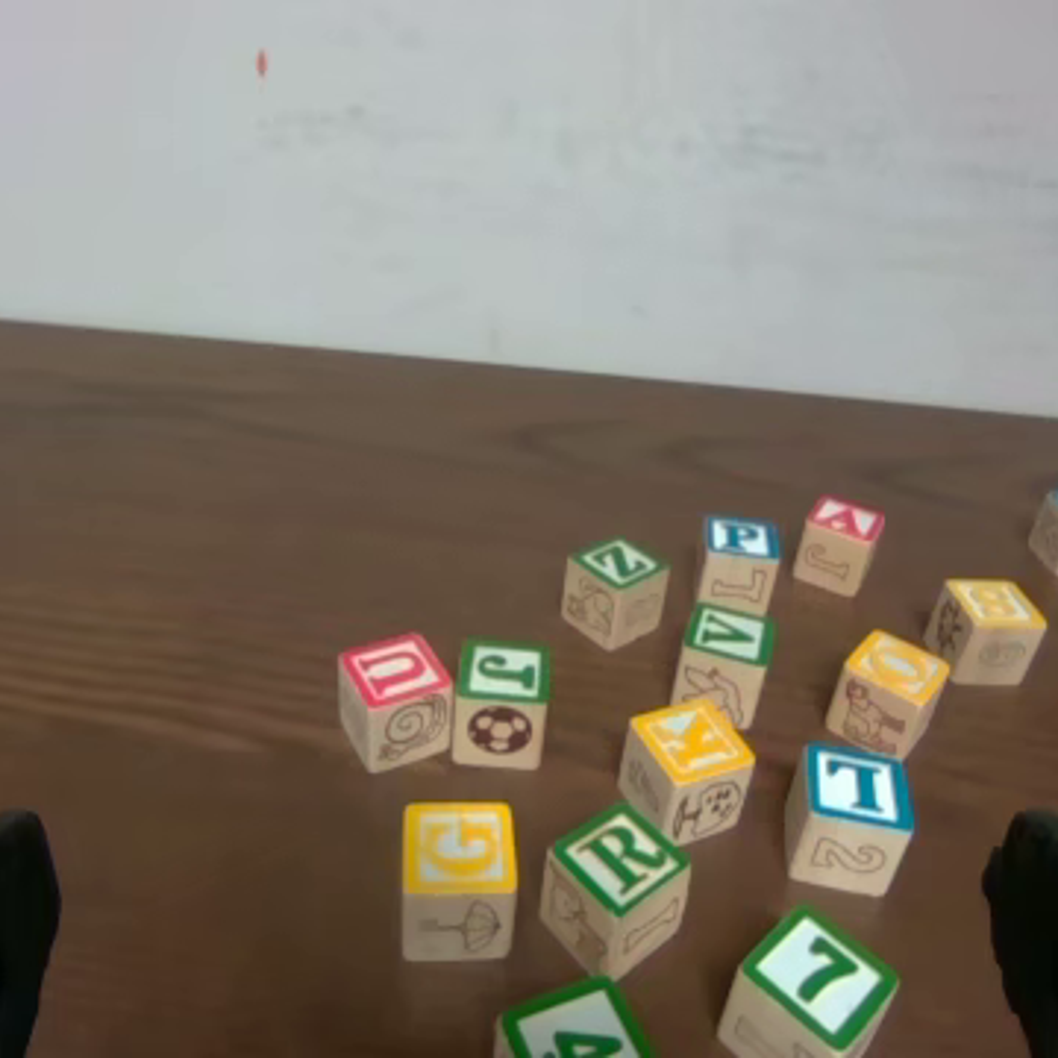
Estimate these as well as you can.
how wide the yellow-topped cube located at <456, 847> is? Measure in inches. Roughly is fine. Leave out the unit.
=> 1
